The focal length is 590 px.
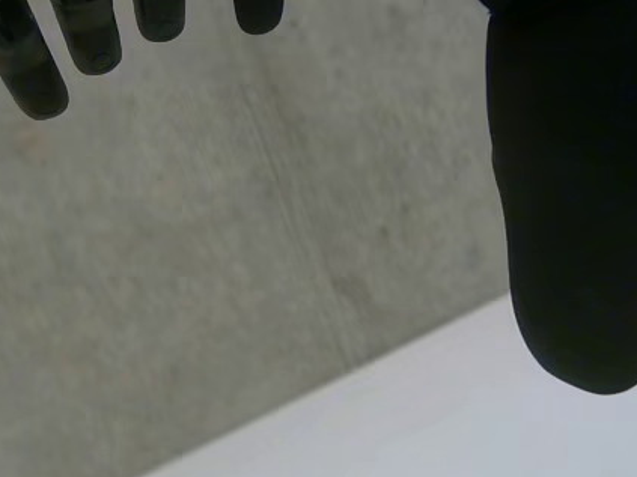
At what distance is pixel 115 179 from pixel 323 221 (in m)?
0.248

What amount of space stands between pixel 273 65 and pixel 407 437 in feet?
1.417

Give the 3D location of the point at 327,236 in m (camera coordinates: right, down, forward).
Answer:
(0.010, -0.002, 0.730)

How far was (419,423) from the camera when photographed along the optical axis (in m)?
0.585

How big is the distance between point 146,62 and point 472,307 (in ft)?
1.686

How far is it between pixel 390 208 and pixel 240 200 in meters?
0.194

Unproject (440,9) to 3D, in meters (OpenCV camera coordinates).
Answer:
(0.150, -0.284, 0.752)

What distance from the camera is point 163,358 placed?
67.3 centimetres

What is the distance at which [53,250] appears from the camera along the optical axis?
62.1cm

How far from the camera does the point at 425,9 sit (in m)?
0.745

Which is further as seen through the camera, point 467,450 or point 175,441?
point 175,441

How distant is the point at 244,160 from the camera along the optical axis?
26.98 inches

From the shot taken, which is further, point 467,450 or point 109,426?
point 109,426

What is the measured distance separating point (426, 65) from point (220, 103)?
26.6 cm

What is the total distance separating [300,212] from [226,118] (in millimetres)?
141

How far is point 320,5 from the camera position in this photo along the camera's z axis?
700 millimetres

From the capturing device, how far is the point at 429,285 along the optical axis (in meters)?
0.785

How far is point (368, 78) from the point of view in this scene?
728 mm

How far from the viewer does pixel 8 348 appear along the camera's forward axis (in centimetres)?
61.3

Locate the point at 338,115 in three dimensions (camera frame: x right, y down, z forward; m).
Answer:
(0.023, -0.148, 0.720)

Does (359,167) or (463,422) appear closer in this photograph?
(463,422)
